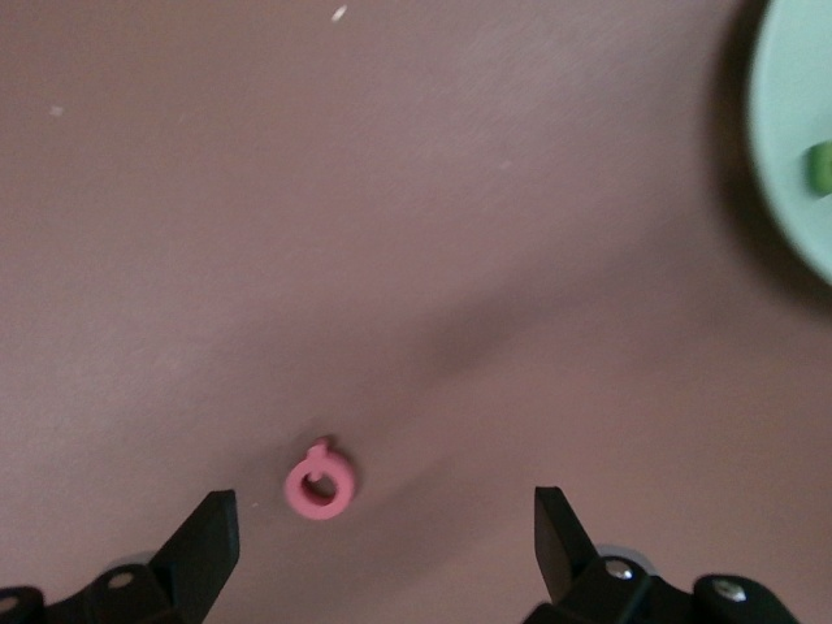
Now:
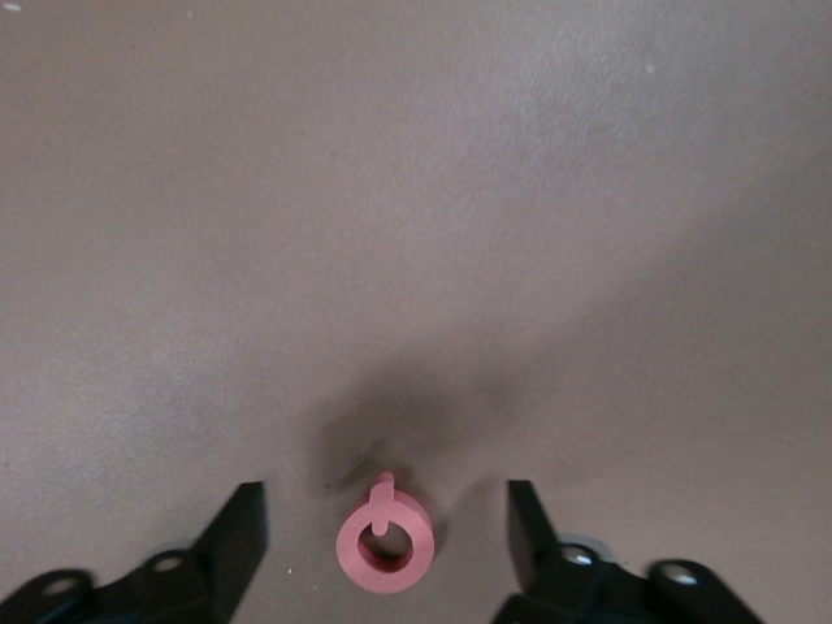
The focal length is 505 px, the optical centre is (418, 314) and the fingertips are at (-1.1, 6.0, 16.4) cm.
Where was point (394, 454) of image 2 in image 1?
[326, 426]
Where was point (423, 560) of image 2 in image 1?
[347, 497]
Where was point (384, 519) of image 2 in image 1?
[318, 470]
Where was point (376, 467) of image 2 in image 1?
[313, 435]
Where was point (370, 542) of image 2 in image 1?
[309, 485]
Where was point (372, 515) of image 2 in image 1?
[310, 467]
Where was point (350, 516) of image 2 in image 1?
[294, 468]
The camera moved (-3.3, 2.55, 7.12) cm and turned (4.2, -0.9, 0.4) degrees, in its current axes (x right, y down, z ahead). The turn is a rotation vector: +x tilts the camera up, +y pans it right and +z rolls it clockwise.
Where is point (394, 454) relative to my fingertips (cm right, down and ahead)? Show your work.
In image 1: (326, 426)
Lens distortion: small
With the camera's turn undone = (326, 426) rotated by (-4.2, 0.9, -0.4) degrees = (333, 466)
Disparity in x = 333 - 394 = -61 px
Pixels from centre = 333 - 418 = -85 px
Depth = (focal length * move right - pixels from centre * move ahead) / disparity = (505 * (-3.3) - (-85) * 7.12) / (-61) = (-1666.5 - (-605.2)) / (-61) = -1061.3 / (-61) = 17.4 cm
Right of the camera = (x - centre x) * depth / focal length = (394 - 418) * 17.4 / 505 = -0.8 cm
Down from the camera = (y - centre y) * depth / focal length = (454 - 314) * 17.4 / 505 = 4.8 cm
Offset = (right, down, depth) - fingertips = (-0.8, 4.8, 17.4) - (-1.1, 6.0, 16.4) = (0.3, -1.2, 1.0) cm
Between the fingers? maybe
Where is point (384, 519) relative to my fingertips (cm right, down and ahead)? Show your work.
In image 1: (318, 470)
Lens distortion: small
With the camera's turn undone = (318, 470) rotated by (-4.2, 0.9, -0.4) degrees = (325, 512)
Disparity in x = 325 - 384 = -59 px
Pixels from centre = 325 - 418 = -93 px
Depth = (focal length * move right - pixels from centre * move ahead) / disparity = (505 * (-3.3) - (-93) * 7.12) / (-59) = (-1666.5 - (-662.16)) / (-59) = -1004.34 / (-59) = 17.0 cm
Right of the camera = (x - centre x) * depth / focal length = (384 - 418) * 17.0 / 505 = -1.1 cm
Down from the camera = (y - centre y) * depth / focal length = (519 - 314) * 17.0 / 505 = 6.9 cm
Offset = (right, down, depth) - fingertips = (-1.1, 6.9, 17.0) - (-1.1, 6.0, 16.4) = (0.0, 0.9, 0.6) cm
Between the fingers? maybe
